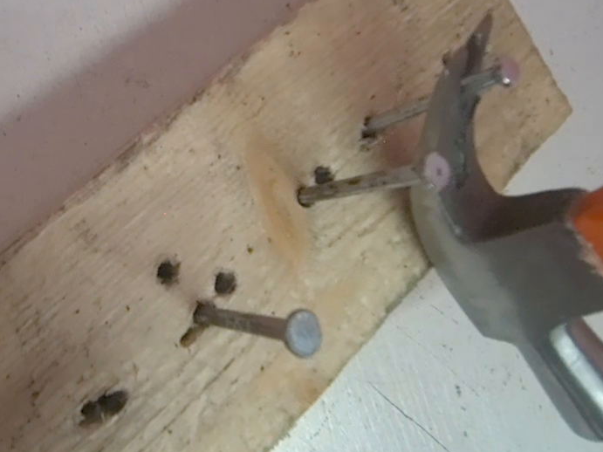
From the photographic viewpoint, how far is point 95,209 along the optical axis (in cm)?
13.2

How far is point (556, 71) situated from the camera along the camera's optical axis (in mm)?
276

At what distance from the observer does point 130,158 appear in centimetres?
13.8

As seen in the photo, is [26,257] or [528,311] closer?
[26,257]

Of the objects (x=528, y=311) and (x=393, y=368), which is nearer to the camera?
(x=528, y=311)

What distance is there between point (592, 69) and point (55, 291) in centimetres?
24.8

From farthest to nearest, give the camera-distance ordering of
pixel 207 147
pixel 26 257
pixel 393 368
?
1. pixel 393 368
2. pixel 207 147
3. pixel 26 257

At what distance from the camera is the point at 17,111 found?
15.6cm

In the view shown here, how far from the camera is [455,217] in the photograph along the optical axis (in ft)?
0.562

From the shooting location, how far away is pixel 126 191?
136mm

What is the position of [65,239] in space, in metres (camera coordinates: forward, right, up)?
(0.128, -0.055, -0.003)

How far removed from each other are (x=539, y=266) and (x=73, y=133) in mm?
130

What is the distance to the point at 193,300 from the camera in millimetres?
145

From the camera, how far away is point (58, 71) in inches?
6.40

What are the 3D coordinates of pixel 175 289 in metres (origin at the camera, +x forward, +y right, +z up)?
(0.143, -0.031, -0.015)

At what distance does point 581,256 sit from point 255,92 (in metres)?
0.087

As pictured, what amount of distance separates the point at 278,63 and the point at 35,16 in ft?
0.242

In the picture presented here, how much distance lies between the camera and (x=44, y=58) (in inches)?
6.32

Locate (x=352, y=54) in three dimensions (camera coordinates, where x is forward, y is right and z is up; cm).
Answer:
(17.4, 1.2, 4.6)

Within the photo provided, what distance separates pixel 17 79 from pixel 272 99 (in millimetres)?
75

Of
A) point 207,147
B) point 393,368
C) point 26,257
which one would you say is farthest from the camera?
point 393,368

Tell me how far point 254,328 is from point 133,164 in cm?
4.7

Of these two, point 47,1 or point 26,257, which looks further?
point 47,1
